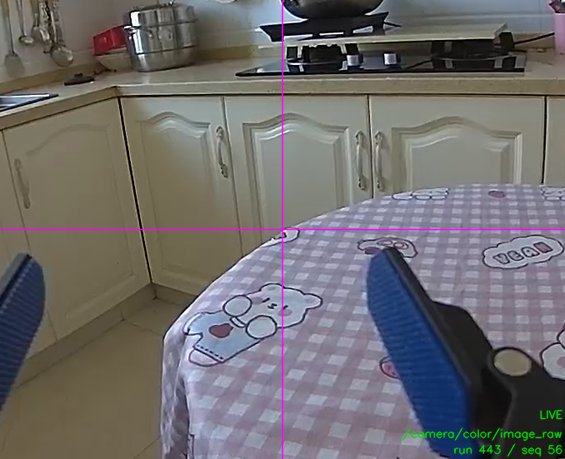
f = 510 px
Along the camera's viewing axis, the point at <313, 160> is 128.2 cm out.
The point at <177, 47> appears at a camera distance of 177.5 cm.
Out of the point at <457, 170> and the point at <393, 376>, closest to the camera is the point at <393, 376>.
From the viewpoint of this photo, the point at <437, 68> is 116.6 cm away.
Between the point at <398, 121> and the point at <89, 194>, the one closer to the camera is the point at <398, 121>.
